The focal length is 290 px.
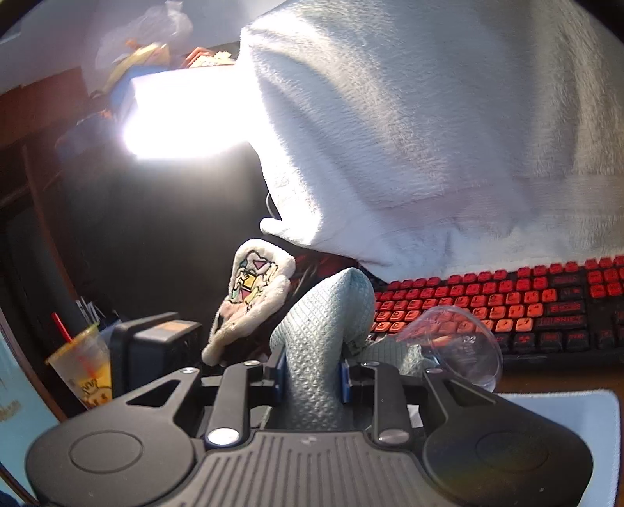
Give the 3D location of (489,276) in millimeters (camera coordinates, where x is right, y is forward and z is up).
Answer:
(190, 264, 8)

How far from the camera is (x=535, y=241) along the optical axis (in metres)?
0.249

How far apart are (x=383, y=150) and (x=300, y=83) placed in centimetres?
13.2

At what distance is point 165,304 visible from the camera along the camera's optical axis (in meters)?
0.413

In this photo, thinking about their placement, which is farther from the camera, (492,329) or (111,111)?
(111,111)

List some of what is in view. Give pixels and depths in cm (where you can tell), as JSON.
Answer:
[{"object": "clear container", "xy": [460, 343]}, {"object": "red-lit keyboard", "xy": [527, 304], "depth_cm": 20.4}, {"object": "red straw", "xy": [84, 363], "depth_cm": 23.9}, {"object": "draped white towel", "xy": [429, 137], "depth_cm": 25.6}, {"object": "plush toy", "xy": [250, 300]}, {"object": "bunched teal cloth", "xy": [324, 324], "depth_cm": 12.0}]

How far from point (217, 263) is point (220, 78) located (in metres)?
0.359

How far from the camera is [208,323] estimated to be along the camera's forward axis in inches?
17.38

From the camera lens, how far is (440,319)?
177 millimetres

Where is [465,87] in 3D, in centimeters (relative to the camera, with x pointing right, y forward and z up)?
(15.6, 20.8, 19.6)

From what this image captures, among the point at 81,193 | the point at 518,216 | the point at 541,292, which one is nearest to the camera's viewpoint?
the point at 541,292

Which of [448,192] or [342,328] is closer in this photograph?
[342,328]

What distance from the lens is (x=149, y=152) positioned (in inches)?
14.65

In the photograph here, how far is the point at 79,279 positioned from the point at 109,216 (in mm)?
1270

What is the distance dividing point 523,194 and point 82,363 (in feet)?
1.700

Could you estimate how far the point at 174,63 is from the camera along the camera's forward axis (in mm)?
416

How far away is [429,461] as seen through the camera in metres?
0.046

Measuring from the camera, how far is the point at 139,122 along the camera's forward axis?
1.166 ft
